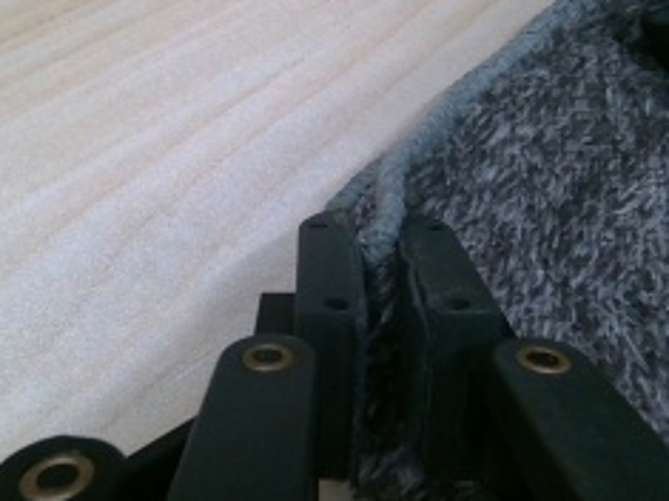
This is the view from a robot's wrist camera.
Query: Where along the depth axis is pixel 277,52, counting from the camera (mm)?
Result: It's roughly 137 mm from the lens.
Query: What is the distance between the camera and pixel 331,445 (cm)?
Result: Depth: 7.6 cm.
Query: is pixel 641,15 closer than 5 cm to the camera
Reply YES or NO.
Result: NO.
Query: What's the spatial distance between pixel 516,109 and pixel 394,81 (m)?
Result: Looks like 0.032 m.
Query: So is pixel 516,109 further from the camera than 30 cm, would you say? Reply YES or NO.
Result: NO.
